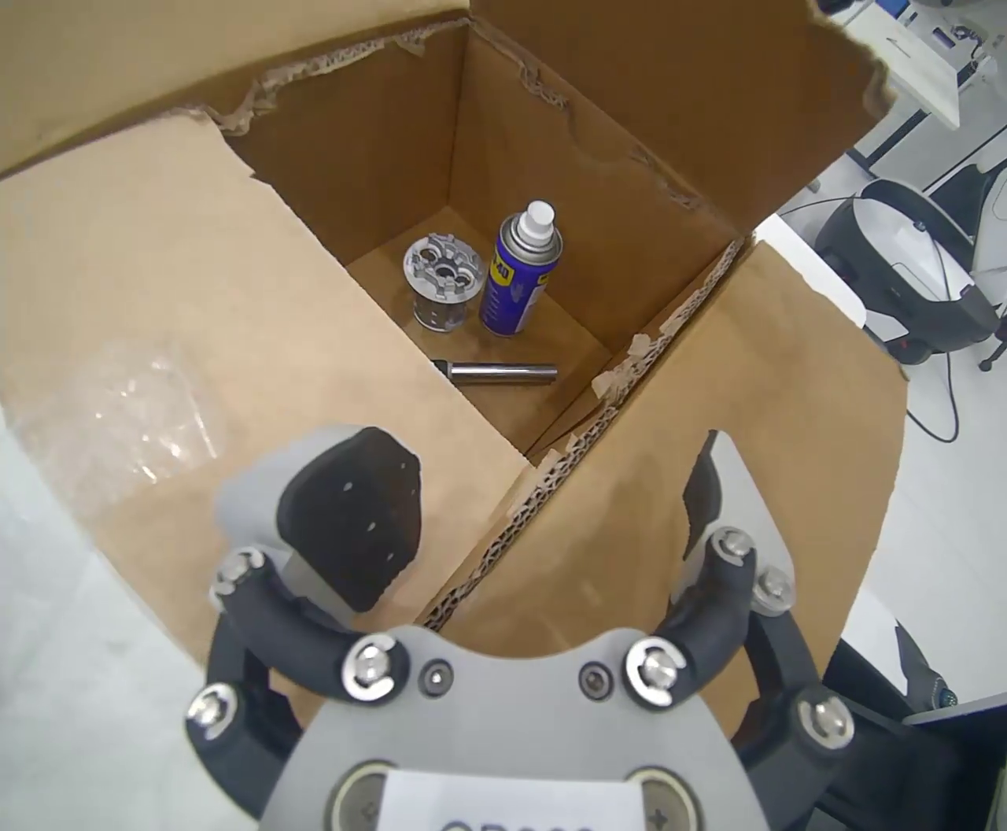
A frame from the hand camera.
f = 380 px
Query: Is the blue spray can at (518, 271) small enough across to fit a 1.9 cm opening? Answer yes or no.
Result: No.
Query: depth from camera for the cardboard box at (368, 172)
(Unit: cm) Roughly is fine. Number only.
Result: 27
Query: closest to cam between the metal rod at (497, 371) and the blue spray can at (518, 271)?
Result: blue spray can
